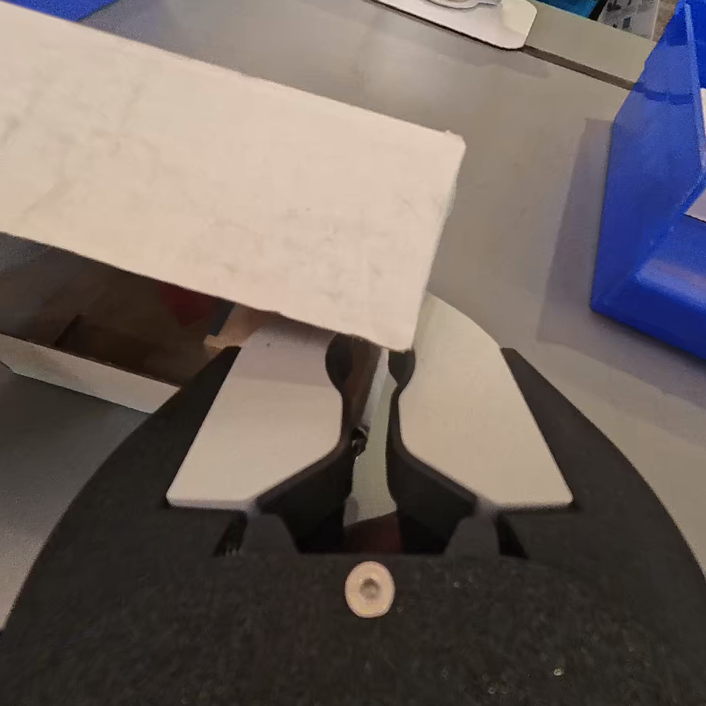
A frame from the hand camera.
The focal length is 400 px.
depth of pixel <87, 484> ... 7.0 centimetres
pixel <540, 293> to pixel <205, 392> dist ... 22.8 centimetres
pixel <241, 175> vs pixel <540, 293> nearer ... Pixel <241, 175>
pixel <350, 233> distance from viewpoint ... 7.8 centimetres
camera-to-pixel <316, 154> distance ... 8.0 centimetres
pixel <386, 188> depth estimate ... 7.9 centimetres
